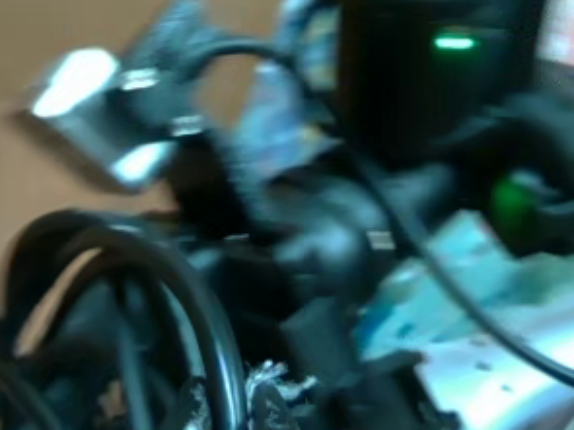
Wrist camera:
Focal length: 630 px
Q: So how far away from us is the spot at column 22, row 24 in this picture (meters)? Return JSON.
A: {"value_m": 0.720}
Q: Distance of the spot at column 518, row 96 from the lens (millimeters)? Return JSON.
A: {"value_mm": 237}
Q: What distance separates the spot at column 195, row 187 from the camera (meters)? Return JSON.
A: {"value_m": 0.203}
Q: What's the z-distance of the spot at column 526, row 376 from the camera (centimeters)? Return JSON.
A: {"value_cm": 39.5}
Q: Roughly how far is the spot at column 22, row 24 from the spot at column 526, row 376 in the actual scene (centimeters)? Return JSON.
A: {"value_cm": 64.8}
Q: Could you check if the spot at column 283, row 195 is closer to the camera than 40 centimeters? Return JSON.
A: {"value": true}
